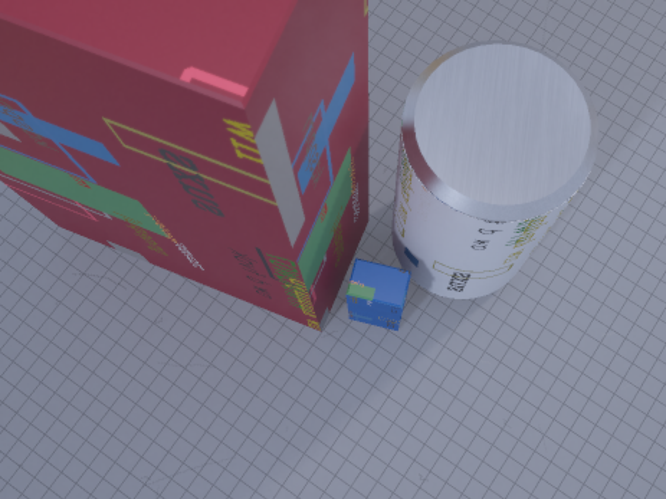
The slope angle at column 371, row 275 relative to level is 0°.
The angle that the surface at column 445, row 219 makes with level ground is 90°.
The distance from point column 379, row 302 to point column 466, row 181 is 8 centimetres.
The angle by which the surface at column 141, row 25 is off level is 0°.
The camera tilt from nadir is 17°.
